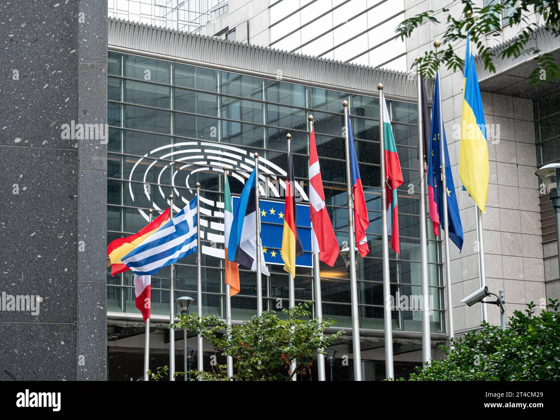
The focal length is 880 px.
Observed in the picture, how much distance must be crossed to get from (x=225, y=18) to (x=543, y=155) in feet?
81.5

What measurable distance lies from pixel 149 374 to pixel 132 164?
12270 millimetres

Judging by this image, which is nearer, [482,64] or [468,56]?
[468,56]

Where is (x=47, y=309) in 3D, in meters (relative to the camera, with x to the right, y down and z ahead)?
(-2.38, 1.02, 9.02)

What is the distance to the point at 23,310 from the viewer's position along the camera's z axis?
8929 millimetres

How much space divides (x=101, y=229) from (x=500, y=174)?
1330 inches

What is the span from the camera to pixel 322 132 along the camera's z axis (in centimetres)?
4041

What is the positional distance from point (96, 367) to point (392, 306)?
31215mm

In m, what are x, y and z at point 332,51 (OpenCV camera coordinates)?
(2.98, -8.96, 49.91)

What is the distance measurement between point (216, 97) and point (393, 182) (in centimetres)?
1656

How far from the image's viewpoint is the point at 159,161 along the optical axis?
3606cm

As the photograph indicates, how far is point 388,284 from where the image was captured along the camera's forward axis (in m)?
25.4

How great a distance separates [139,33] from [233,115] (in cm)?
528

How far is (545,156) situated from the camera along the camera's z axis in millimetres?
41909

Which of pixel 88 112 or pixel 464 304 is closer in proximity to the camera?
pixel 88 112

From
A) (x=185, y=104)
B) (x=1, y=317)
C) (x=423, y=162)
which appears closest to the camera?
(x=1, y=317)

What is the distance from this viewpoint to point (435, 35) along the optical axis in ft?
139

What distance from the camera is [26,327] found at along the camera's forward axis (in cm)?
889

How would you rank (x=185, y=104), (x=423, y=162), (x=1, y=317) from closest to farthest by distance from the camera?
(x=1, y=317)
(x=423, y=162)
(x=185, y=104)

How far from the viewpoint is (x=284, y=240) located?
25656mm

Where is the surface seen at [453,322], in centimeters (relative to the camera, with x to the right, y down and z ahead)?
(809, 522, 4113)

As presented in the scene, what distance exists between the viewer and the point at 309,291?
38.2m

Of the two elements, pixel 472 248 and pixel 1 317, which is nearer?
pixel 1 317
